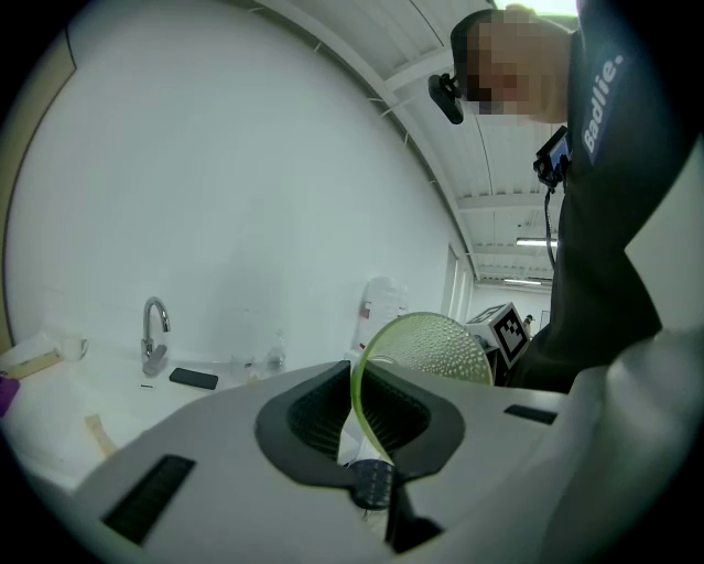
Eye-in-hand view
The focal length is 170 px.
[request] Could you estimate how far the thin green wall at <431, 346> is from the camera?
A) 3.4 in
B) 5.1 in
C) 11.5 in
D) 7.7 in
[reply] B) 5.1 in
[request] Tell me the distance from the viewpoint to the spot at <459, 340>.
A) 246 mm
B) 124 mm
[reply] B) 124 mm
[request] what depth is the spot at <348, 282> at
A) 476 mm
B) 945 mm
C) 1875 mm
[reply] B) 945 mm
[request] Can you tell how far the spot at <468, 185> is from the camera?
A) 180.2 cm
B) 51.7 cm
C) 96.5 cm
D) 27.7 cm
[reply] A) 180.2 cm
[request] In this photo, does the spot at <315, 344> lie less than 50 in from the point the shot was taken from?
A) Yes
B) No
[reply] A) Yes
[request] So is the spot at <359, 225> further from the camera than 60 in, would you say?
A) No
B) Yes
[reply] A) No
